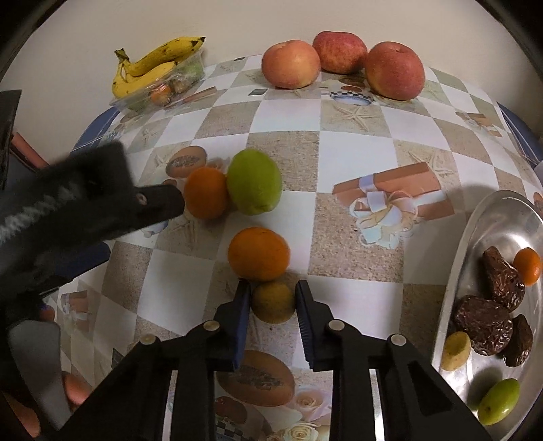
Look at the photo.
**Question:** Which one's nearer, the point at (174, 226) or the point at (345, 237)?
(1) the point at (174, 226)
(2) the point at (345, 237)
**Answer:** 2

**Question:** Say which is nearer to the lens: the point at (413, 292) or the point at (206, 126).
(1) the point at (413, 292)
(2) the point at (206, 126)
**Answer:** 1

**Question:** Compute the depth of the point at (95, 282) in camera coordinates.
(1) 17 cm
(2) 8 cm
**Answer:** 1

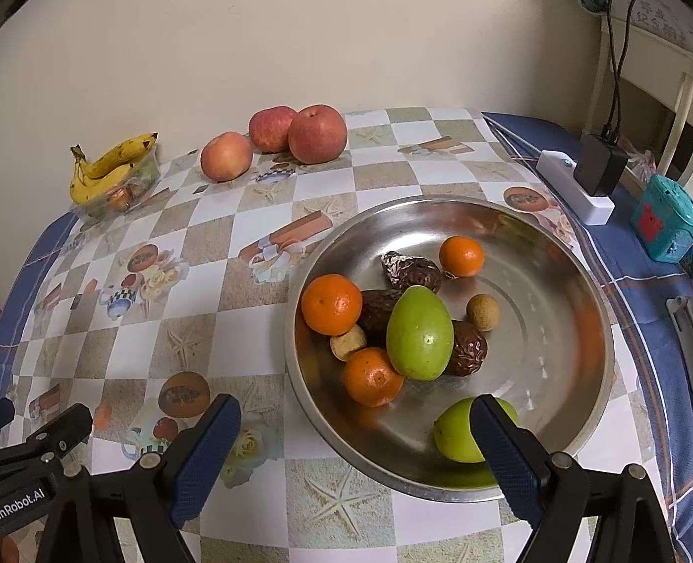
**Question:** Which one's nearer, the point at (381, 472) or the point at (523, 176)?
(1) the point at (381, 472)
(2) the point at (523, 176)
**Answer:** 1

**Question:** Say which is nearer to the lens: the point at (387, 411) or the point at (538, 186).
(1) the point at (387, 411)
(2) the point at (538, 186)
**Answer:** 1

**Question:** Compute the depth of the point at (129, 198) in camera coordinates.
(1) 74 cm
(2) 41 cm
**Answer:** 2

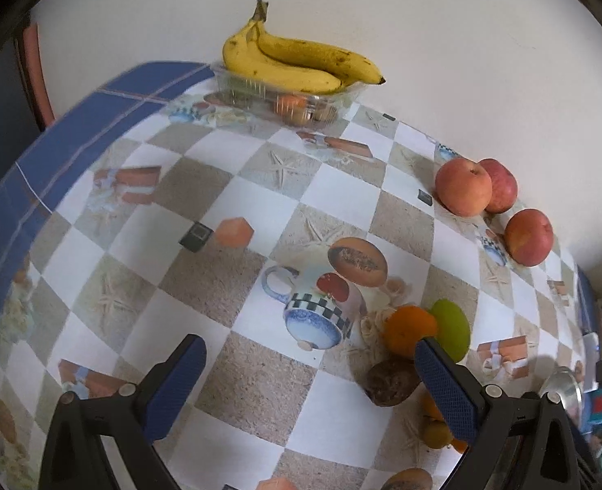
**Question:** Which one's nearer, the point at (441, 227) or the point at (311, 316)?
(1) the point at (311, 316)
(2) the point at (441, 227)
**Answer:** 1

**Question:** Say which is nearer to the lens: the point at (241, 180) or the point at (248, 253).
(1) the point at (241, 180)
(2) the point at (248, 253)
**Answer:** 2

**Question:** Compute the depth of the point at (115, 129) in camera coordinates.
(1) 5 cm
(2) 25 cm
(3) 12 cm
(4) 53 cm
**Answer:** 2

